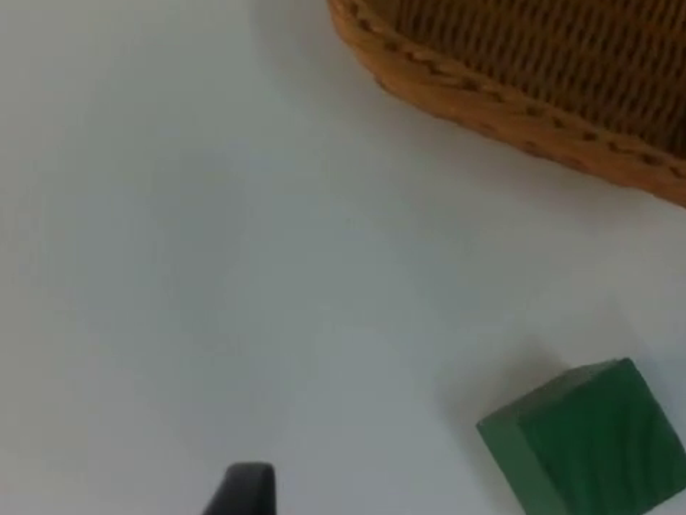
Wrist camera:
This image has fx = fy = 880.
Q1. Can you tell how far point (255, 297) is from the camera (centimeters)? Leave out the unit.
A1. 35.3

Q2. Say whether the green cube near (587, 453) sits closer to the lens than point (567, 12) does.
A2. Yes

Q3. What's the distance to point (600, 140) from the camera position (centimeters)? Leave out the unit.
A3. 31.6

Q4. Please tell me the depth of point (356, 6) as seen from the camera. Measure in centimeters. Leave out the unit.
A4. 31.5

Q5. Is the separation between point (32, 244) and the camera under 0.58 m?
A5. Yes

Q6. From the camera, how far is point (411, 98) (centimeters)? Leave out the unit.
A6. 35.9

